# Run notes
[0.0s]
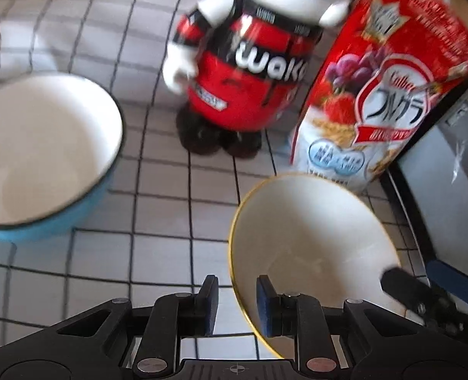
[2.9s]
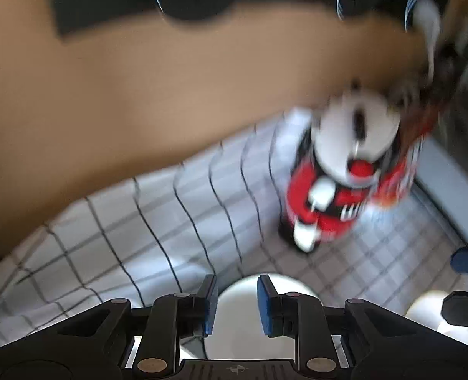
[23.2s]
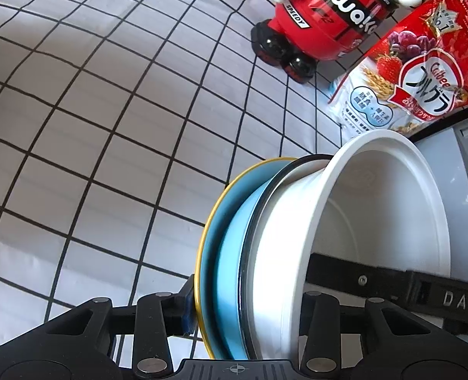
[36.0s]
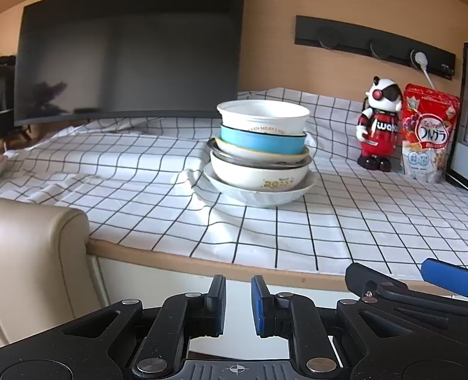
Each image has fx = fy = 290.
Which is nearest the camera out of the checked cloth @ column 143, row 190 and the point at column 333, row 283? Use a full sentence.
When the checked cloth @ column 143, row 190 and the point at column 333, row 283 are compared by distance to the camera, the closer is the point at column 333, row 283.
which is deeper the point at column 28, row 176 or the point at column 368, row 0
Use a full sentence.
Comparing how far the point at column 28, row 176 and the point at column 368, row 0 are from the camera, the farther is the point at column 368, row 0.
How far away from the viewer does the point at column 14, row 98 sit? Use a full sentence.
The camera is separated from the point at column 14, row 98 by 71.6 cm.
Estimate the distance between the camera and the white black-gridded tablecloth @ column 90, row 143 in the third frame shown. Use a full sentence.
The depth of the white black-gridded tablecloth @ column 90, row 143 in the third frame shown is 17.1 cm.
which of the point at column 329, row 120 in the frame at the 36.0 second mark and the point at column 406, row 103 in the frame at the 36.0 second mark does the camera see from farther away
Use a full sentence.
Of the point at column 329, row 120 in the frame at the 36.0 second mark and the point at column 406, row 103 in the frame at the 36.0 second mark, the one with the larger depth is the point at column 329, row 120 in the frame at the 36.0 second mark.
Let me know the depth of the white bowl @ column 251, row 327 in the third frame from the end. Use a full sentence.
The depth at the white bowl @ column 251, row 327 in the third frame from the end is 30.3 cm.
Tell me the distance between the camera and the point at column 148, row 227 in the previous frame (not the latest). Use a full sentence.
The distance from the camera to the point at column 148, row 227 in the previous frame (not the latest) is 17.7 cm.
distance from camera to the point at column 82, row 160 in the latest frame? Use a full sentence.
Seen from the camera, the point at column 82, row 160 in the latest frame lies at a depth of 56.7 cm.
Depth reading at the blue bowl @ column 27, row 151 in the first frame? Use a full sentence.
The distance between the lens and the blue bowl @ column 27, row 151 in the first frame is 19.5 cm.
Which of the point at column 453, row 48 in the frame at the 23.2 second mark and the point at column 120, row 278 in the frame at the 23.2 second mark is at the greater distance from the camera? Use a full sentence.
Between the point at column 453, row 48 in the frame at the 23.2 second mark and the point at column 120, row 278 in the frame at the 23.2 second mark, the object deeper in the scene is the point at column 453, row 48 in the frame at the 23.2 second mark.
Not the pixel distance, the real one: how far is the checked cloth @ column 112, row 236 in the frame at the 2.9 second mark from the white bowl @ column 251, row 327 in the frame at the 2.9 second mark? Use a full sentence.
Between the checked cloth @ column 112, row 236 in the frame at the 2.9 second mark and the white bowl @ column 251, row 327 in the frame at the 2.9 second mark, the distance is 18.5 cm.
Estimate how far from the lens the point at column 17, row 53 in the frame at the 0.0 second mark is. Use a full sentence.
The point at column 17, row 53 in the frame at the 0.0 second mark appears at a camera distance of 19.9 cm.
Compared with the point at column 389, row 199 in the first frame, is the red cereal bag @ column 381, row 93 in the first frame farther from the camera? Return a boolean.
False
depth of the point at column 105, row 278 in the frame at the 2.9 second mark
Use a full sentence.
The point at column 105, row 278 in the frame at the 2.9 second mark appears at a camera distance of 26.6 cm.
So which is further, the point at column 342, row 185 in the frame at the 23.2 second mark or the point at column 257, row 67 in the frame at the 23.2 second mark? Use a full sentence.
In terms of distance to the camera, between the point at column 342, row 185 in the frame at the 23.2 second mark and the point at column 257, row 67 in the frame at the 23.2 second mark the larger belongs to the point at column 257, row 67 in the frame at the 23.2 second mark.
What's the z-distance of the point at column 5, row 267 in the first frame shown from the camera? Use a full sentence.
The depth at the point at column 5, row 267 in the first frame shown is 15.4 cm.
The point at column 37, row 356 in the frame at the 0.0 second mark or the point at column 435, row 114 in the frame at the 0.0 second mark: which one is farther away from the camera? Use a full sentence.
From the camera's viewpoint, the farther of the point at column 37, row 356 in the frame at the 0.0 second mark and the point at column 435, row 114 in the frame at the 0.0 second mark is the point at column 435, row 114 in the frame at the 0.0 second mark.
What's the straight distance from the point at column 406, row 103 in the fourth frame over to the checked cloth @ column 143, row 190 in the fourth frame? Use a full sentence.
The segment joining the point at column 406, row 103 in the fourth frame and the checked cloth @ column 143, row 190 in the fourth frame has a length of 63.4 cm.
